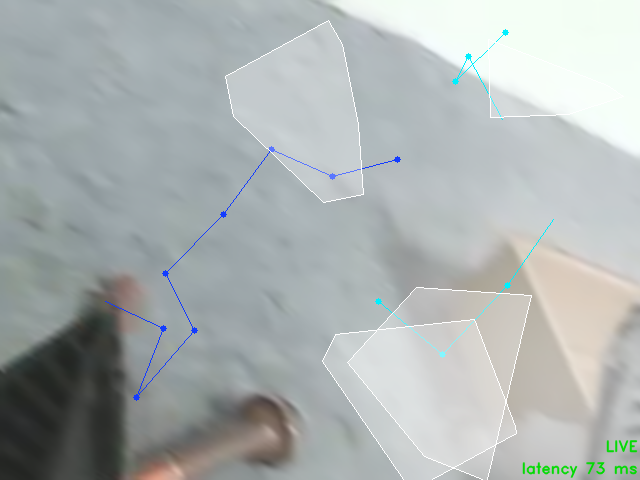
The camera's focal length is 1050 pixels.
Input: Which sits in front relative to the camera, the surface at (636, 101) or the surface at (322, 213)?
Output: the surface at (322, 213)
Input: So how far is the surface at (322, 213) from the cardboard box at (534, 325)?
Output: 0.086 metres
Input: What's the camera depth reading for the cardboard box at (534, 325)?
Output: 0.376 metres
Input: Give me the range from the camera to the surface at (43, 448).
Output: 0.106 metres
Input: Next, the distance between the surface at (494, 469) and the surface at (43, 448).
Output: 0.281 metres
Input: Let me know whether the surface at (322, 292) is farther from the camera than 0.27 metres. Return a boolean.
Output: true
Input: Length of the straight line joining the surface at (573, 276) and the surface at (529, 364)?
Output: 0.058 metres
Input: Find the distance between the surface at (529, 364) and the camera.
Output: 0.373 metres
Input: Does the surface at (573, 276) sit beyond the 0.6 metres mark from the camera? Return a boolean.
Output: false
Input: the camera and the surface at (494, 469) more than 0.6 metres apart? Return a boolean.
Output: false
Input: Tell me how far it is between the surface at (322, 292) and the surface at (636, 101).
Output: 0.391 metres
